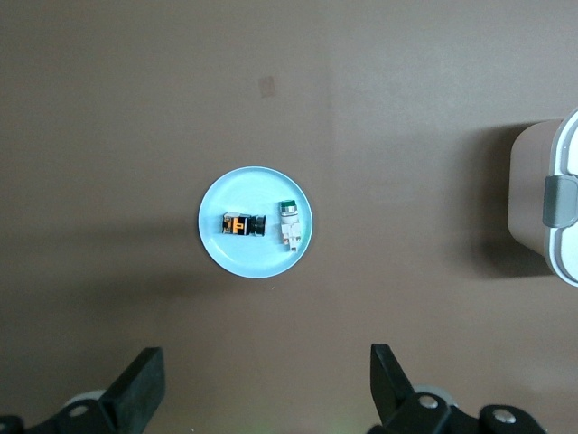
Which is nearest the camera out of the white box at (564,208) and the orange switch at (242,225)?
the white box
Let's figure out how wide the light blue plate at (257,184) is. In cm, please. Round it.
18 cm
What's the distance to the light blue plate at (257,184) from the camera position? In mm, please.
566 mm
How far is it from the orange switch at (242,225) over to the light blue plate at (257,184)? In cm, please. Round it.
7 cm
